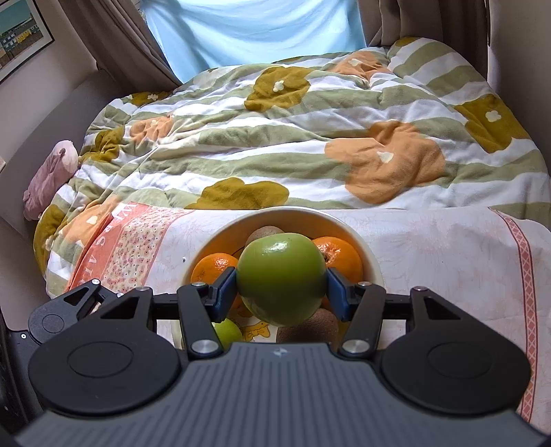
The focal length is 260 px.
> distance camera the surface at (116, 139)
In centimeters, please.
95.7 cm
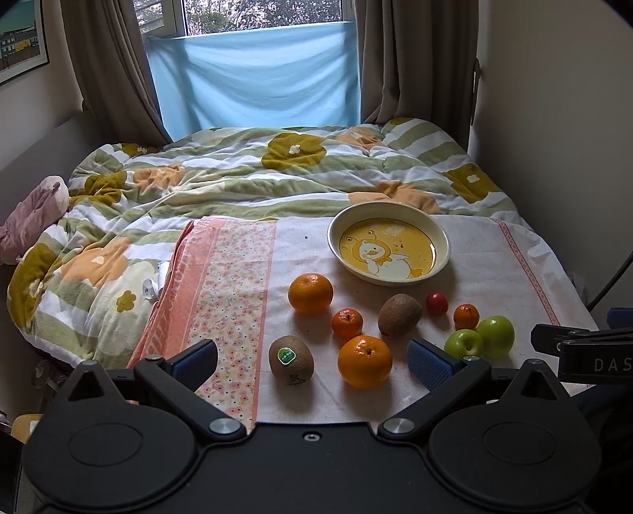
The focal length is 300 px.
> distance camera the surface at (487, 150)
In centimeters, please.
119.5 cm
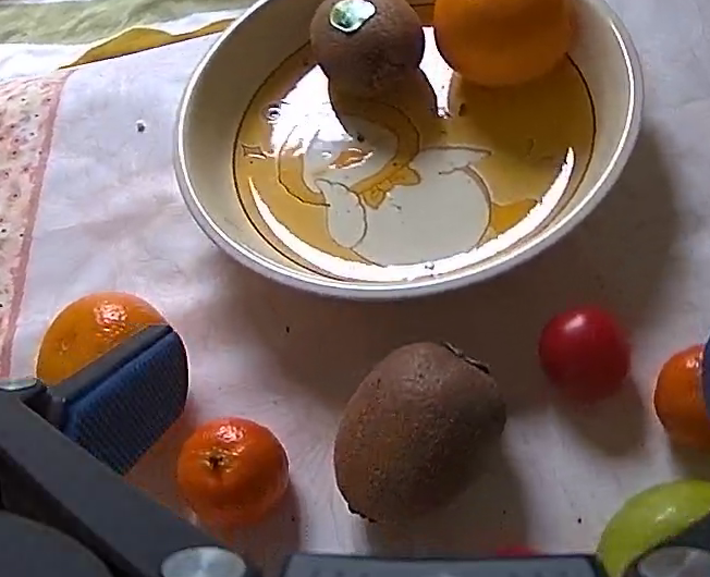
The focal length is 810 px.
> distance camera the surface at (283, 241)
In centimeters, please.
33.8 cm
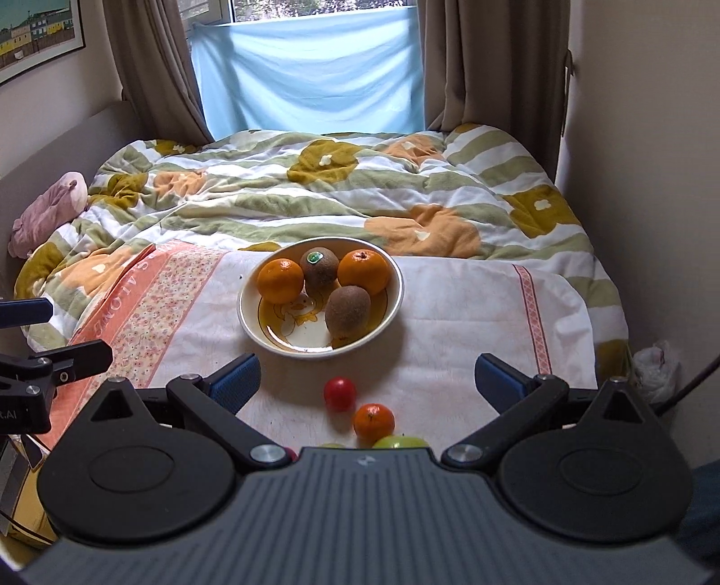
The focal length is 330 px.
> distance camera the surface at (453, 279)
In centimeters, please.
44.0 cm
